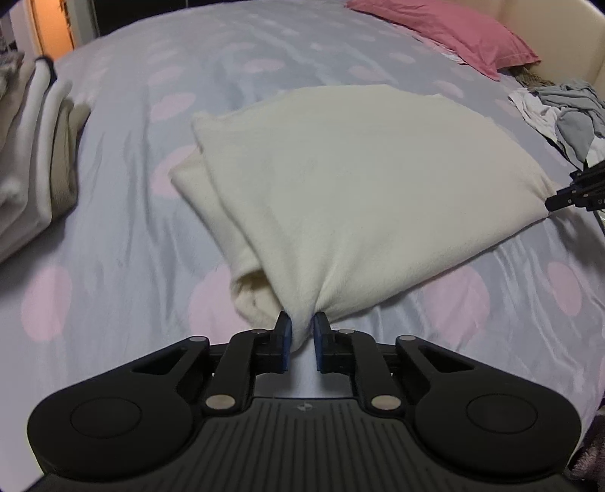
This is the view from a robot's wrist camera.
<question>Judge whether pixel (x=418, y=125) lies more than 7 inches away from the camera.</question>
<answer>yep</answer>
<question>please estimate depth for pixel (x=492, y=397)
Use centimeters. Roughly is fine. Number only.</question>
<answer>5</answer>
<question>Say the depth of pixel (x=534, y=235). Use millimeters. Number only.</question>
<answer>243</answer>
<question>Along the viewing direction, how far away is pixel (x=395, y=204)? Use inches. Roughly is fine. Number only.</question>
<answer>8</answer>
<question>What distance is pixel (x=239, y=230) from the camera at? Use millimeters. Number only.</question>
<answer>180</answer>
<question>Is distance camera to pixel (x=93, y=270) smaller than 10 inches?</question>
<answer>yep</answer>
